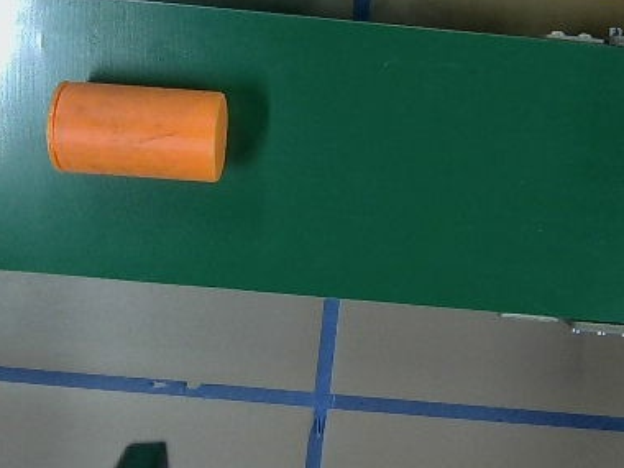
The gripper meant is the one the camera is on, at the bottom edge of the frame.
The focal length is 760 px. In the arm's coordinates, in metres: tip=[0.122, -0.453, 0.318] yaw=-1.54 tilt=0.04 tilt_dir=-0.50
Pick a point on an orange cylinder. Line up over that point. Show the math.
Orange cylinder: pixel (119, 130)
Going straight down, the gripper lands at: (353, 250)
Error right in the picture ≈ -0.115 m
Error up in the picture ≈ 0.069 m
Picture right, in the arm's axes = (cos(yaw), sin(yaw)) = (cos(-1.54), sin(-1.54)) = (0.031, -1.000)
Picture up, in the arm's axes = (-sin(yaw), cos(yaw)) = (1.000, 0.031)
Move = error right × picture right + error up × picture up = -0.115 × (0.031, -1.000) + 0.069 × (1.000, 0.031) = (0.065, 0.117) m
New position = tip + move = (0.122, -0.453) + (0.065, 0.117) = (0.187, -0.336) m
Distance to move = √(0.065² + 0.117²) = 0.134 m
Lined up to begin with (within 0.02 m)? 0.134 ≥ 0.02, so no
